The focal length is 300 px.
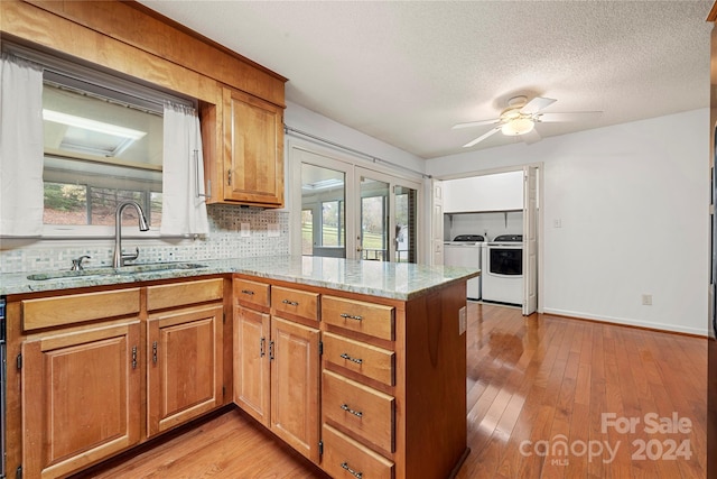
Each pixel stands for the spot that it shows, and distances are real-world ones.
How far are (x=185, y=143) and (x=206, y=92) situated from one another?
374 mm

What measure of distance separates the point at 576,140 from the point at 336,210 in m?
3.27

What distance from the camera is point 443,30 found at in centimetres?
193

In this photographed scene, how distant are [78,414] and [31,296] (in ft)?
1.88

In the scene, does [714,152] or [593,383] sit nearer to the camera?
[714,152]

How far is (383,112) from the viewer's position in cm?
325

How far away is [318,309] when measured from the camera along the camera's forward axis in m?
1.33

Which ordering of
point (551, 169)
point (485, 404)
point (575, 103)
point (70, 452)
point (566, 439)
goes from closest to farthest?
1. point (70, 452)
2. point (566, 439)
3. point (485, 404)
4. point (575, 103)
5. point (551, 169)

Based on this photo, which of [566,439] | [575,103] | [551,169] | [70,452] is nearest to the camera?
[70,452]

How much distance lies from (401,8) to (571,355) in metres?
3.13

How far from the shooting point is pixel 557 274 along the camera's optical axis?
408cm

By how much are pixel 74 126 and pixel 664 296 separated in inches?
220

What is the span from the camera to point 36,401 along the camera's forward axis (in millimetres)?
1240

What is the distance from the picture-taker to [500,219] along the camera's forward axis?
17.4ft

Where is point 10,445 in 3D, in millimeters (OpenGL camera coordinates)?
(-1397, -828, -1195)

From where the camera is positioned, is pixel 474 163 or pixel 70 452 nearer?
pixel 70 452

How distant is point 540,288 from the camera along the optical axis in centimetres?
418

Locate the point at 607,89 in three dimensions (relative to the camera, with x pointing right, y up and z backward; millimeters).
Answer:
(2268, 1366, -2709)

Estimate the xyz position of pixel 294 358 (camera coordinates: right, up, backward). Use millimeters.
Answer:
(-313, -576, -1445)

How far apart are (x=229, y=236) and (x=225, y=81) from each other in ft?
3.76

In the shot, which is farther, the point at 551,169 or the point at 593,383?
the point at 551,169

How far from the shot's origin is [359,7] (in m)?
1.72

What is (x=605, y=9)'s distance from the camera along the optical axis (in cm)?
174
